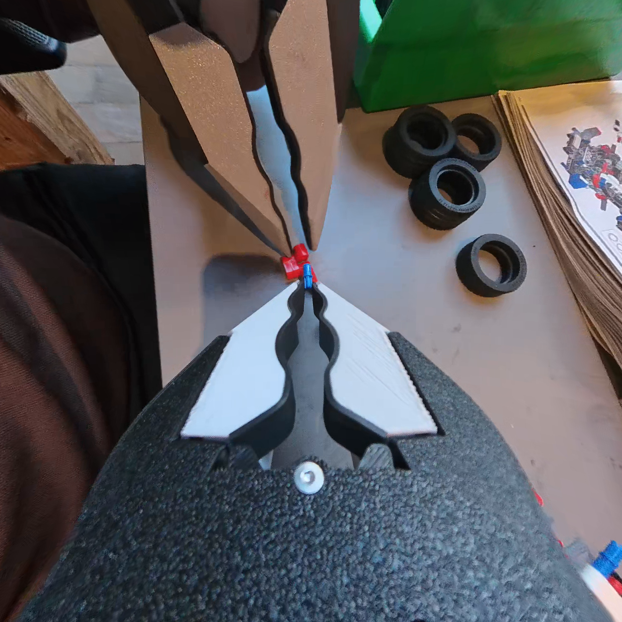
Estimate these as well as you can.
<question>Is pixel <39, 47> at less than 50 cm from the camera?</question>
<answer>yes</answer>
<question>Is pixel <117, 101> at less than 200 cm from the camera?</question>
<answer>yes</answer>
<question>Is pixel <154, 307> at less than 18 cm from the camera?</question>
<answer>no</answer>
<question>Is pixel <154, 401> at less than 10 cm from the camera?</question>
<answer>yes</answer>
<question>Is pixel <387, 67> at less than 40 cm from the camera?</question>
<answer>yes</answer>
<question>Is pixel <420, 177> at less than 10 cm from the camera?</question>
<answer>no</answer>
